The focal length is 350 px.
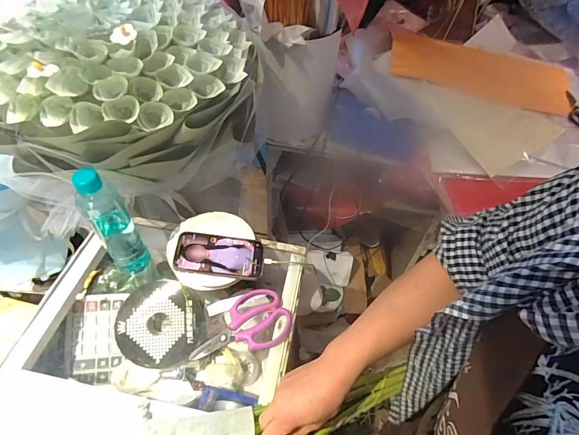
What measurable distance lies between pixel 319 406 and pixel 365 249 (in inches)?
39.03

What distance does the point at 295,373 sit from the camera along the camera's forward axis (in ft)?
1.37

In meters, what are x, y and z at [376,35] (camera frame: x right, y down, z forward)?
(0.272, -0.569, 1.095)

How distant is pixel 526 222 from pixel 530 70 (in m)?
1.02

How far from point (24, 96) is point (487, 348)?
1.985ft

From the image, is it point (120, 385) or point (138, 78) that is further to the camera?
point (120, 385)

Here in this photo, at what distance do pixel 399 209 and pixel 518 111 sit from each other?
406mm

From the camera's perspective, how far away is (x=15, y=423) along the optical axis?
46.7cm

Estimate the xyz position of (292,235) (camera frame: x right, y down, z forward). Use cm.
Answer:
(1.0, 6.1, 118.7)

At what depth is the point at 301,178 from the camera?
1022mm

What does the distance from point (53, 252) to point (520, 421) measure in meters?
1.18

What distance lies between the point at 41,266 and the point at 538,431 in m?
1.20

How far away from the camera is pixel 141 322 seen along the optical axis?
0.60 metres

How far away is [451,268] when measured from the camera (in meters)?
0.37

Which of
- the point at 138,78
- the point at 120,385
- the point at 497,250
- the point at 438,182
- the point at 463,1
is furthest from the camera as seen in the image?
the point at 463,1

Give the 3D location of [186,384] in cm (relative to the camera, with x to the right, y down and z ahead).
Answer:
(-18.8, 30.4, 63.9)

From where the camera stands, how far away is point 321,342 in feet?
4.02

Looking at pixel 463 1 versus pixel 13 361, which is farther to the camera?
pixel 463 1

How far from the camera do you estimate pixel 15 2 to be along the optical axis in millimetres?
603

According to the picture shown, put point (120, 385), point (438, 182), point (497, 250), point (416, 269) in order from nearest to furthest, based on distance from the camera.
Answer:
point (497, 250), point (416, 269), point (120, 385), point (438, 182)

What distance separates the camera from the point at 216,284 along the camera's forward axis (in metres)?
0.58

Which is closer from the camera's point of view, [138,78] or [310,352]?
[138,78]

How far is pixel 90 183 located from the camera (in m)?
0.46
